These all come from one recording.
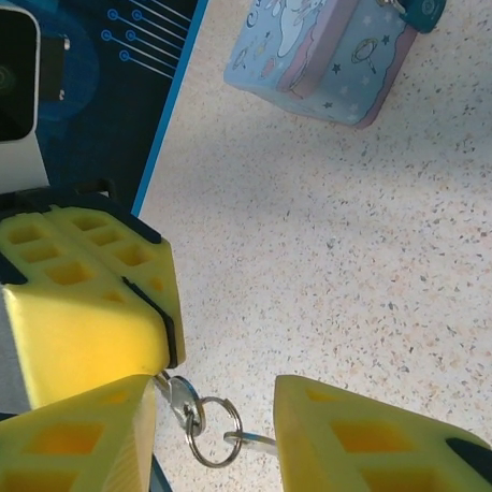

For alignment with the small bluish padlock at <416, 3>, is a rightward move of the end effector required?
Yes
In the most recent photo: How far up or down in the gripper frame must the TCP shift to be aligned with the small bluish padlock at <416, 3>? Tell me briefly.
Approximately 9.0 centimetres up.
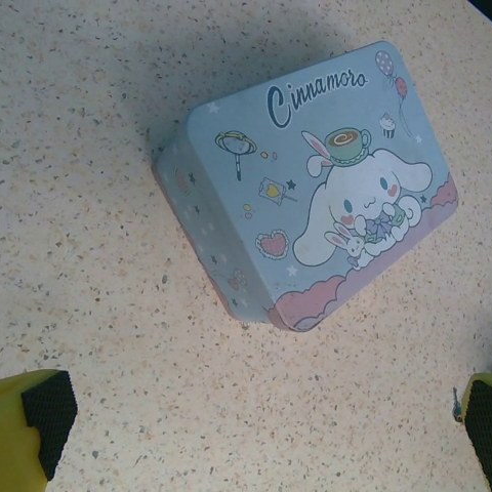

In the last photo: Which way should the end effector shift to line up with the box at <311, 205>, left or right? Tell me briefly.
Confirmed: right.
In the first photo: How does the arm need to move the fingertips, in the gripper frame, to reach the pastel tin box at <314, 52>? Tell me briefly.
6.7 centimetres to the right, 6.1 centimetres up and 23.1 centimetres forward in the hand's frame.
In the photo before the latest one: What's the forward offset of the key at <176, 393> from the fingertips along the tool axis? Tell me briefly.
That'd be 0.6 centimetres.
